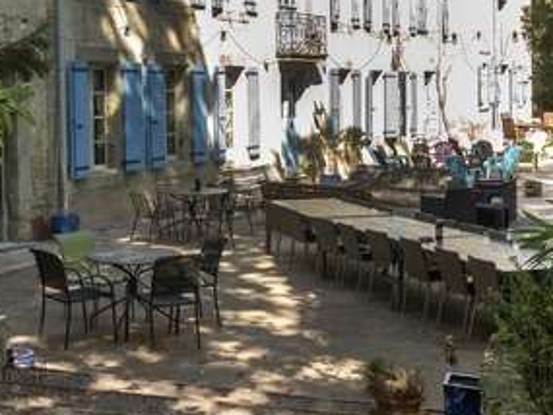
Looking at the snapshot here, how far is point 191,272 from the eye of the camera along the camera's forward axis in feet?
26.9

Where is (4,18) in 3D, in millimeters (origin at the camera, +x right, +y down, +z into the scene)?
(-3826, -2662, 13653)

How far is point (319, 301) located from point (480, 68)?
2426 cm

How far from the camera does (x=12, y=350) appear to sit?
737 cm

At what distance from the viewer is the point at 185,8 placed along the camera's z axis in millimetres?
17344

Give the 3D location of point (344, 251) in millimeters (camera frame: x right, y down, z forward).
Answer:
(710, 455, 10854)

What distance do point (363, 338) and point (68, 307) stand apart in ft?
8.22

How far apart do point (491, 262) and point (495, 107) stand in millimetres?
26530

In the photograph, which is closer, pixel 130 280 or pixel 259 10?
pixel 130 280

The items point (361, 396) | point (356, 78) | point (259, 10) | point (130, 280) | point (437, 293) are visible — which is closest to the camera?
point (361, 396)

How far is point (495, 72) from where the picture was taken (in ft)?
112

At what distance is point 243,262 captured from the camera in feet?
41.3

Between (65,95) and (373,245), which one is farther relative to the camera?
(65,95)

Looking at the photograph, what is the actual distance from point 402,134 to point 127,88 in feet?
41.9

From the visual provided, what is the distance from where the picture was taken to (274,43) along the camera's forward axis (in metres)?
20.5

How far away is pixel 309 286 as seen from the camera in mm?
11038

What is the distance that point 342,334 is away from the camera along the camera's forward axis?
8801 mm

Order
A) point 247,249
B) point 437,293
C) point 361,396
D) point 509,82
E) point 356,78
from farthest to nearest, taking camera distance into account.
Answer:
point 509,82 > point 356,78 > point 247,249 > point 437,293 > point 361,396

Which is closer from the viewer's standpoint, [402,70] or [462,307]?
[462,307]

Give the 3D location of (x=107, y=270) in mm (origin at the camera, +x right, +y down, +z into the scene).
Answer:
(-1639, 606, 9616)

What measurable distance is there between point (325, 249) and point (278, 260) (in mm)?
1572

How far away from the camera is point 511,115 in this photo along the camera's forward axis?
3697 cm

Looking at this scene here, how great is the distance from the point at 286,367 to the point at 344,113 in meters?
16.6
